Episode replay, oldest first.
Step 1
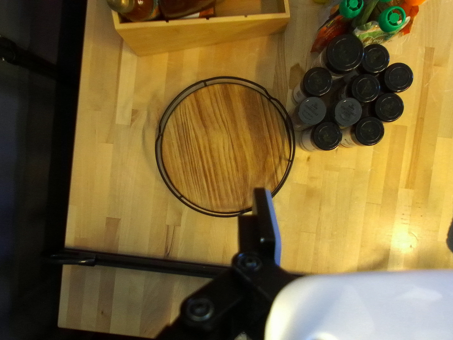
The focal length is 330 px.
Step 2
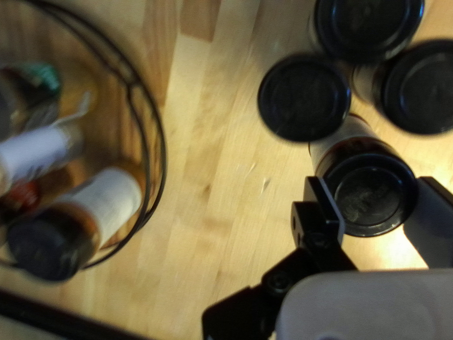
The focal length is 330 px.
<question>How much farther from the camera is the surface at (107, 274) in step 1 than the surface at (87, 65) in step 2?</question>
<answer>36.6cm</answer>
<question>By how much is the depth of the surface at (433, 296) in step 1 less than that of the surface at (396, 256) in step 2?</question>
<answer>21.7cm</answer>
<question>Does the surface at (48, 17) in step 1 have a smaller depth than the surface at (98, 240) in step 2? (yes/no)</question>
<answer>No</answer>
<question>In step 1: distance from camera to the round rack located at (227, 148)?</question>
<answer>Approximately 58.7cm</answer>
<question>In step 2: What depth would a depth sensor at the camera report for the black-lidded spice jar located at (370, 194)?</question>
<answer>Approximately 15.0cm</answer>
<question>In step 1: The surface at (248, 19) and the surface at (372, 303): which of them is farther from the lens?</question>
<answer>The surface at (248, 19)</answer>
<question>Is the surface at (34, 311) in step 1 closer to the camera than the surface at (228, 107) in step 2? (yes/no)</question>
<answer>No</answer>
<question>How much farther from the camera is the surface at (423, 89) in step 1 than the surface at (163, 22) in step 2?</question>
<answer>34.7cm</answer>
